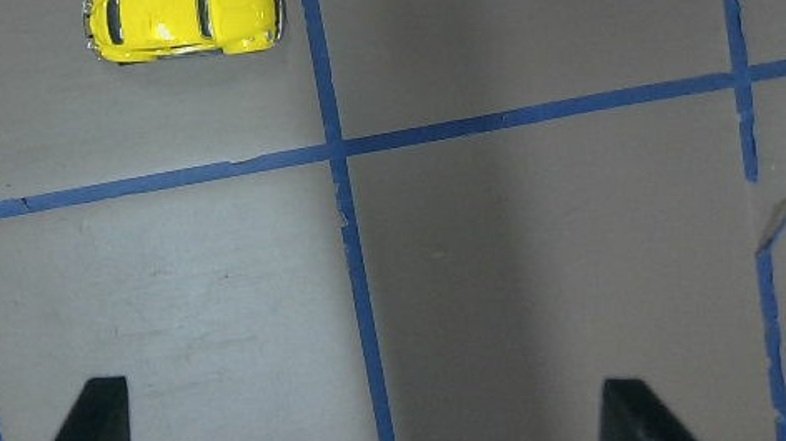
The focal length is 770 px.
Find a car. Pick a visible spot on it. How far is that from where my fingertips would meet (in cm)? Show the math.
Where the fingertips would meet: at (358, 395), depth ≈ 16.0 cm
Car: at (182, 17), depth ≈ 42.1 cm
Ahead = object depth − fingertip depth = 42.1 − 16.0 = 26.1 cm
Right of the fingertips ≈ -7.7 cm
Down from the fingertips ≈ -11.2 cm
Total distance = √(ahead² + right² + down²) = √(26.1² + (-7.7)² + (-11.2)²) = 29.4 cm
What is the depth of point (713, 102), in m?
0.453
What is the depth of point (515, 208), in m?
0.462
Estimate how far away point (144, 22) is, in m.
0.421
